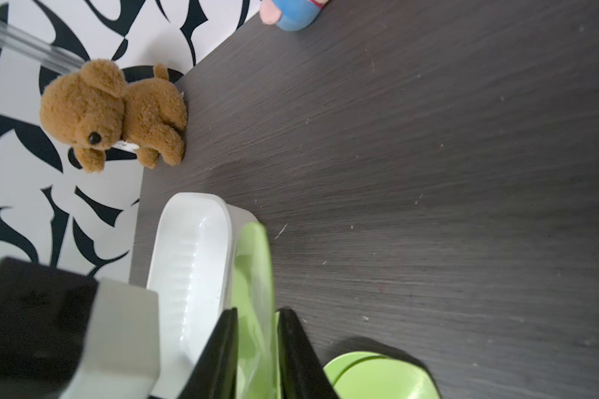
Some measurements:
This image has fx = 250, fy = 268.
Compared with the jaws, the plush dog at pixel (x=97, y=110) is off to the left.
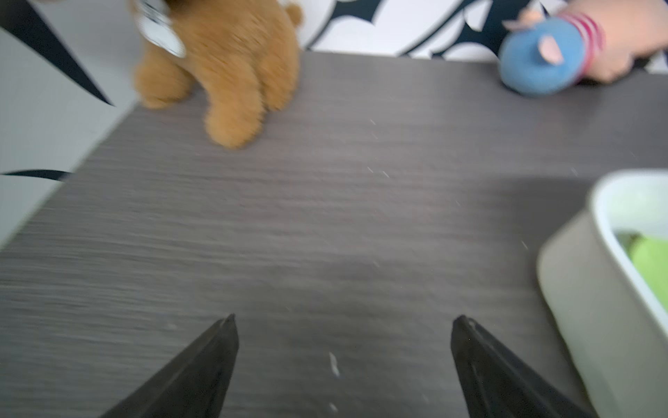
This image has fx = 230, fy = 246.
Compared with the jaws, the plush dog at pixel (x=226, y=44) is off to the left.
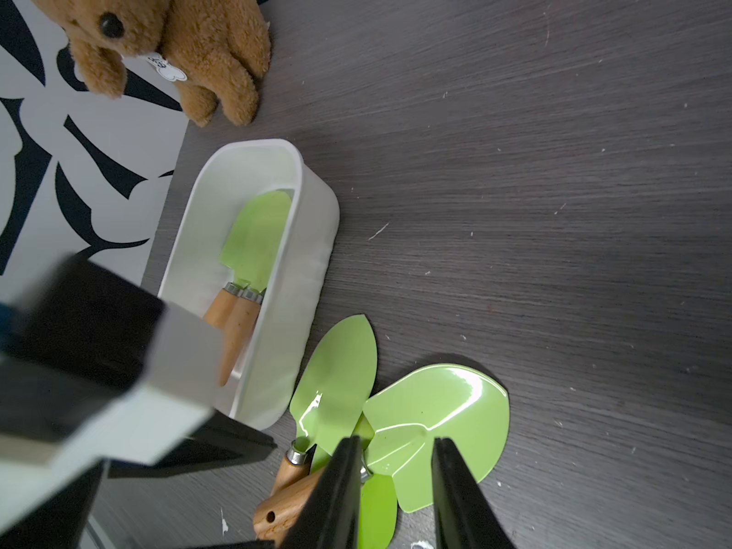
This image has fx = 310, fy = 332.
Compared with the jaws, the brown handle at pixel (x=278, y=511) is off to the left.
